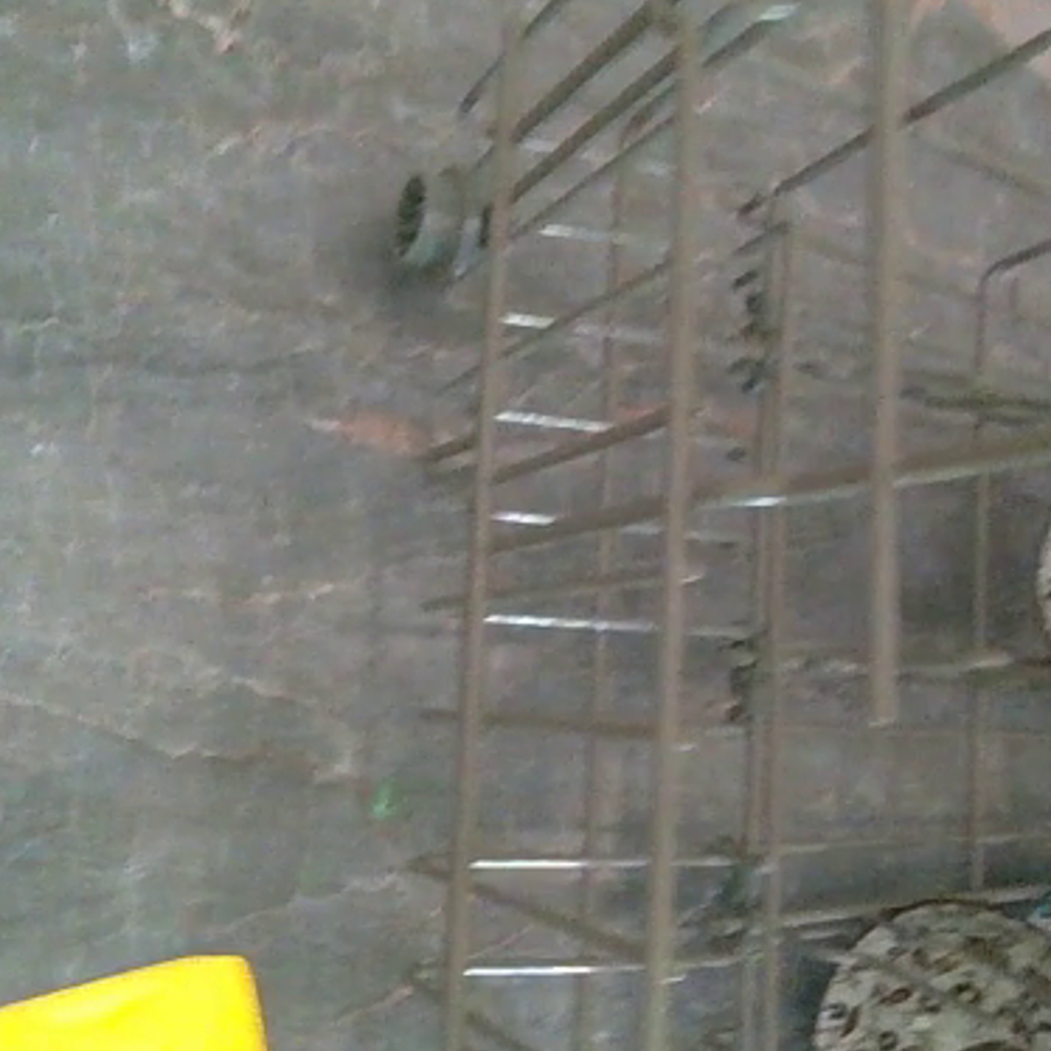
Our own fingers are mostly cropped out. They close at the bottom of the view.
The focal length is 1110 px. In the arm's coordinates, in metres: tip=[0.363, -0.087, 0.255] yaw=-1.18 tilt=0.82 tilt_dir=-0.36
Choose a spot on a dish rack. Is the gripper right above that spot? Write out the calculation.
Dish rack: pixel (771, 231)
Going straight down, the gripper lands at: (129, 822)
Offset right in the image ≈ 0.221 m
Offset up in the image ≈ 0.213 m
Image right, in the arm's axes = (cos(yaw), sin(yaw)) = (cos(-1.18), sin(-1.18)) = (0.381, -0.925)
Image up, in the arm's axes = (-sin(yaw), cos(yaw)) = (0.925, 0.381)
Move = offset right × image right + offset up × image up = 0.221 × (0.381, -0.925) + 0.213 × (0.925, 0.381) = (0.281, -0.123) m
Goal = tip + move = (0.363, -0.087) + (0.281, -0.123) = (0.644, -0.210) m
Length of the move = √(0.281² + (-0.123)²) = 0.307 m
Lined up (within 0.02 m)? 0.307 ≥ 0.02, so no
